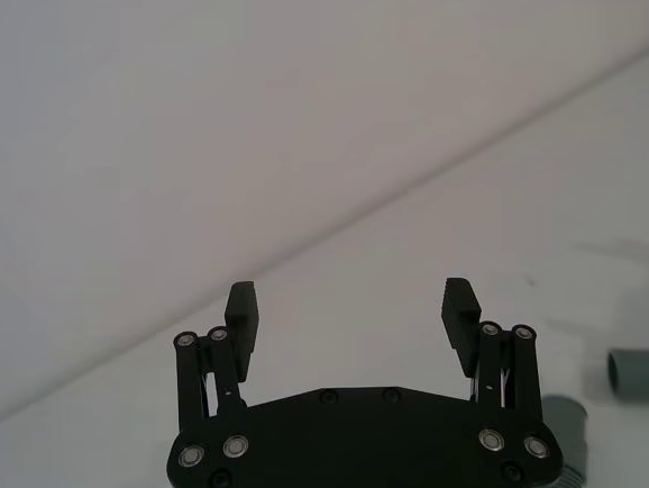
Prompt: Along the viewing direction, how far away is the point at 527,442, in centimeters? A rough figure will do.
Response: The depth is 9 centimeters.

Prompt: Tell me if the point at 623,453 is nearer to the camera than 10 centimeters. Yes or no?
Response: no

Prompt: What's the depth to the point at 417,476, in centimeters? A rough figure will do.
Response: Roughly 8 centimeters from the viewpoint.

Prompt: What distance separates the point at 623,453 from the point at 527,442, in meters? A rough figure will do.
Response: Somewhere around 0.17 meters.

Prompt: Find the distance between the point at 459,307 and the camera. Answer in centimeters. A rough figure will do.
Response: About 14 centimeters from the camera.

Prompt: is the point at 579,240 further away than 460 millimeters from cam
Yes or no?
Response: no

